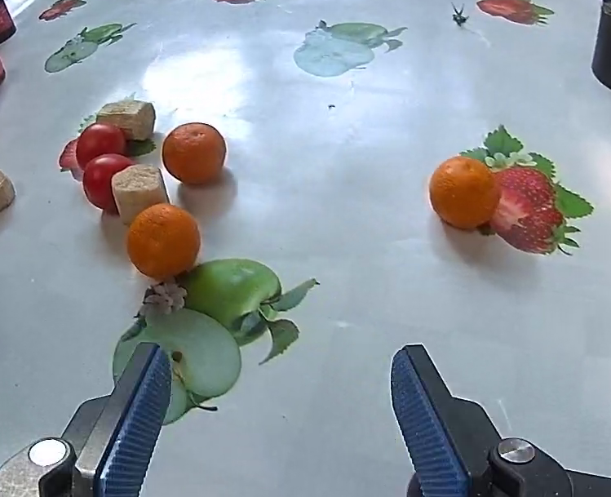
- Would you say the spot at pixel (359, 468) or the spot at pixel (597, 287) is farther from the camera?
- The spot at pixel (597, 287), it's more distant.
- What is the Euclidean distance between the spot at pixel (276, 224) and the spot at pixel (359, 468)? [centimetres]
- I'd say 13.0 cm.
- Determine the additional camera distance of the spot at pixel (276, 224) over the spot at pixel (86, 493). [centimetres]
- Roughly 18.9 cm farther from the camera.
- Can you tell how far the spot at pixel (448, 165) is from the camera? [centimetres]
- That's 23.4 cm.
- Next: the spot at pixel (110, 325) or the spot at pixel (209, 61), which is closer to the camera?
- The spot at pixel (110, 325), I think.
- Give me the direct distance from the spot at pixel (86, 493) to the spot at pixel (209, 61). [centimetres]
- Roughly 36.3 cm.
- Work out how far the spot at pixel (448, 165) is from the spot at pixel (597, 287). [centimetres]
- Around 9.4 cm, point to point.
